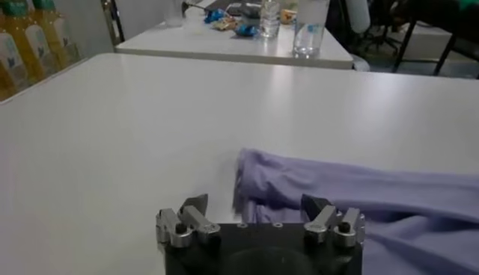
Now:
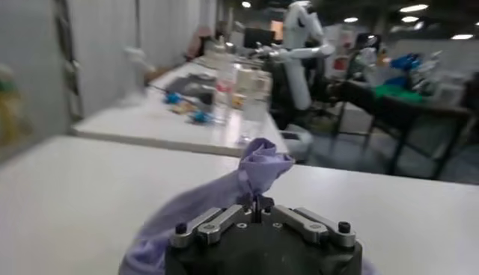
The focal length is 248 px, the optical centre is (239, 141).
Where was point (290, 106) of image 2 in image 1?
[346, 30]
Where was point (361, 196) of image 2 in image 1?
[453, 101]
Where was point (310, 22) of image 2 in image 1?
out of view
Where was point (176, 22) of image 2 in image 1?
out of view
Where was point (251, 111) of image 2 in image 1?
[309, 11]
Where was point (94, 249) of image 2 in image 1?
[146, 143]
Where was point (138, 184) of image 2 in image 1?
[185, 91]
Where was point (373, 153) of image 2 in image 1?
hidden
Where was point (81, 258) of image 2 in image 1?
[134, 151]
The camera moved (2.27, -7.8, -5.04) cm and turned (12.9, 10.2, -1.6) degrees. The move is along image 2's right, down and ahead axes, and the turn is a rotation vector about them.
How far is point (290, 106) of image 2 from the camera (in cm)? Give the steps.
Same point in image 1: (346, 30)
Lens distortion: small
With the camera's turn undone = (346, 30) rotated by (-12.9, -10.2, 1.6) degrees = (294, 98)
Shift in y = 98 − 106 = -8 px, too small to triangulate
Depth ≈ 246.0 cm
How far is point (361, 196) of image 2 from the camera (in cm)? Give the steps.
Same point in image 1: (453, 101)
Lens distortion: small
With the camera's turn undone = (453, 101) rotated by (-12.9, -10.2, 1.6) degrees = (385, 163)
Shift in y = 163 − 196 = -33 px
Pixels from centre = 163 − 141 = 22 px
Depth = (focal length × move down − pixels from centre × move ahead) / shift = (248 × (-7.8) − 22 × (-5.04)) / (-33) = (-1934.4 − (-110.88)) / (-33) = -1823.52 / (-33) = 55.3 cm
